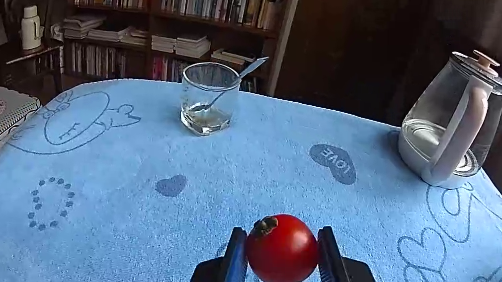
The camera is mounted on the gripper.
Of the blue cloth at x=101, y=203 and the red tomato at x=281, y=247, the more distant from the viewpoint is the blue cloth.
The width across the red tomato at x=281, y=247 works out to 2.8 cm.
